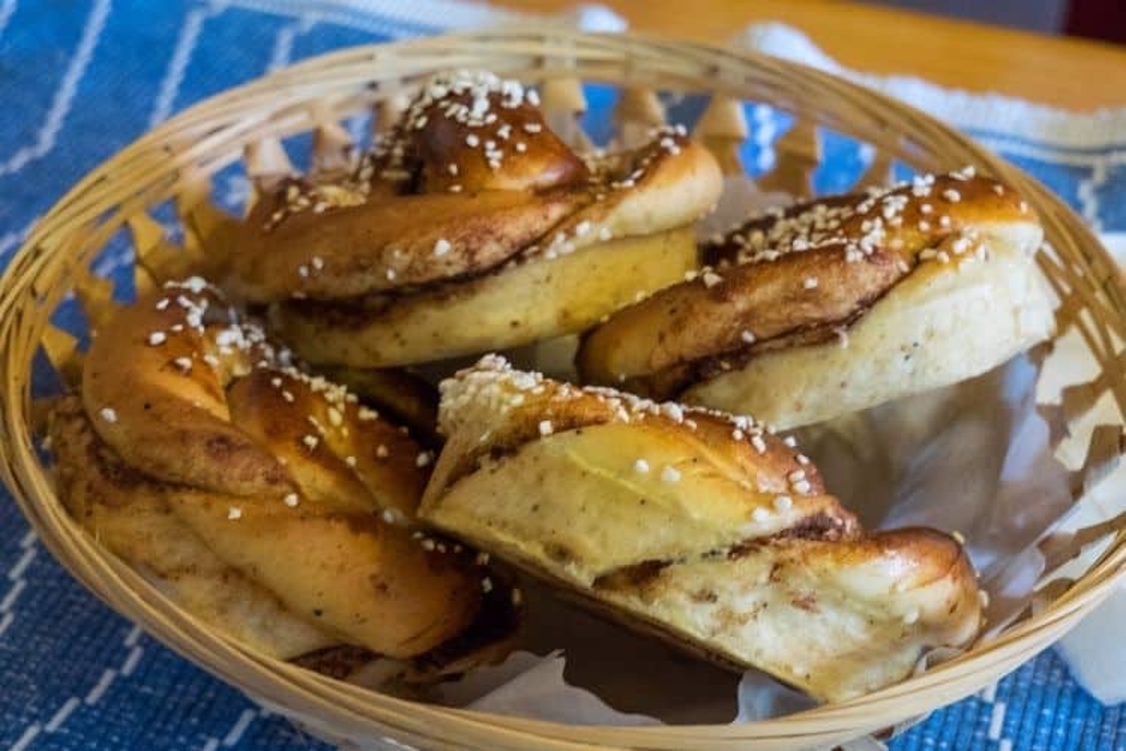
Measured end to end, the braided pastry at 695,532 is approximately one hundred ten millimetres.
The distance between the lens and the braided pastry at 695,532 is three hundred eighty-nine millimetres.
